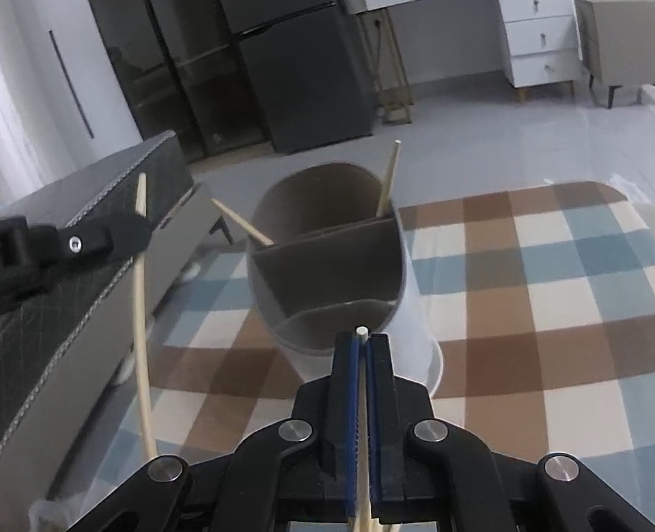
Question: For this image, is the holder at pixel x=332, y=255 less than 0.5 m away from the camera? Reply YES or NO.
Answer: YES

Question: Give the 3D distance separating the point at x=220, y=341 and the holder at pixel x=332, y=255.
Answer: around 0.240 m

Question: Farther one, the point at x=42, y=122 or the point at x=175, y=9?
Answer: the point at x=42, y=122

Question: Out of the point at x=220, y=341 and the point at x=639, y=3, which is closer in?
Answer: the point at x=220, y=341

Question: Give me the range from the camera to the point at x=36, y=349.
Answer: around 0.688 m

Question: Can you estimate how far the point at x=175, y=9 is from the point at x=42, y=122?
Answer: around 1.249 m

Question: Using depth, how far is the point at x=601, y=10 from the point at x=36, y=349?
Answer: around 2.079 m

